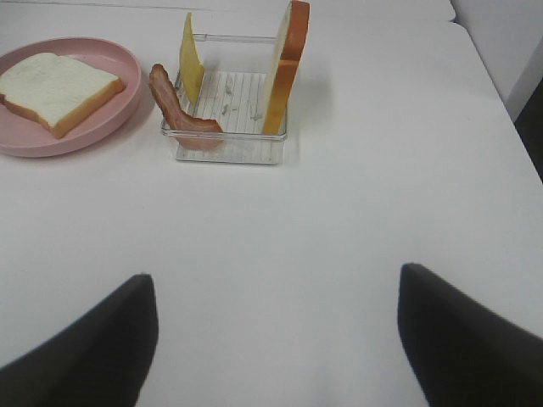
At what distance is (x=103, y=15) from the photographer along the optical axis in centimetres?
66.6

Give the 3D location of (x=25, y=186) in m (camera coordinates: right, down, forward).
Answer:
(-0.260, -0.002, 0.452)

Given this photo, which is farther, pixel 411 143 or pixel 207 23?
pixel 207 23

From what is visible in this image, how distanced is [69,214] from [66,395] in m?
0.40

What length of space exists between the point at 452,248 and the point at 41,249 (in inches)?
15.32

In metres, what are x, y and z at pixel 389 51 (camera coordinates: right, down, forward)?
(0.171, -0.200, 0.622)

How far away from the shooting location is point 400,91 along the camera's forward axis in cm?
56.4

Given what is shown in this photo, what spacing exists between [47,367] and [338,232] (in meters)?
0.36

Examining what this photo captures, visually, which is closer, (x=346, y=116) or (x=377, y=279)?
(x=377, y=279)

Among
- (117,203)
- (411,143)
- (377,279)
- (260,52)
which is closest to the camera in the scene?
(377,279)

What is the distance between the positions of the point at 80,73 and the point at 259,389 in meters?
0.42

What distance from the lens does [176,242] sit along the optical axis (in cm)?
40.9

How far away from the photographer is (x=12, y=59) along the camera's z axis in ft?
1.81

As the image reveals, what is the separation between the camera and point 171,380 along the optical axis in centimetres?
32.9

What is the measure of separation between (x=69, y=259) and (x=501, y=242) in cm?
41.0

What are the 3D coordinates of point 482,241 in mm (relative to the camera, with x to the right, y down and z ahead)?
(205, 52, 416)

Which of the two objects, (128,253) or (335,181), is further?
(335,181)

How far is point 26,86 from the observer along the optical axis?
1.674 feet

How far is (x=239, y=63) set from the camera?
1.895 ft

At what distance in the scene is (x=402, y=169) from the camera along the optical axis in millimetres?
475

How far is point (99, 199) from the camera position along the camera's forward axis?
44.2cm

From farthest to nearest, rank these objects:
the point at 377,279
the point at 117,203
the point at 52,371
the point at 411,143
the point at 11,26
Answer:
1. the point at 11,26
2. the point at 411,143
3. the point at 117,203
4. the point at 377,279
5. the point at 52,371

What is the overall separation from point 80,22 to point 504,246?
647 mm
